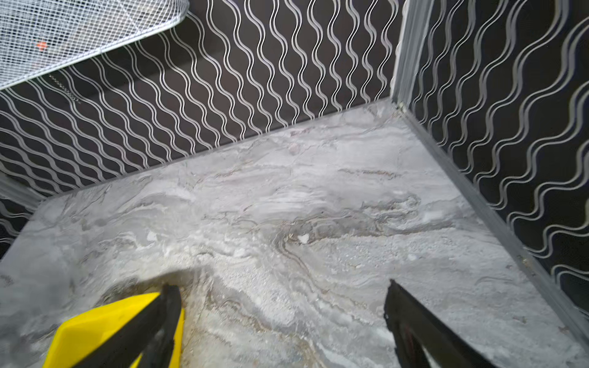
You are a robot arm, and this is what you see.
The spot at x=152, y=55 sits 457 mm from the camera.
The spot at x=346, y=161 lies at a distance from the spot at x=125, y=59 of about 538 mm.
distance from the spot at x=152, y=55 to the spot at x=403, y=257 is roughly 626 mm
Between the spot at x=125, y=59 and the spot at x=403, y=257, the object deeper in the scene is the spot at x=125, y=59.
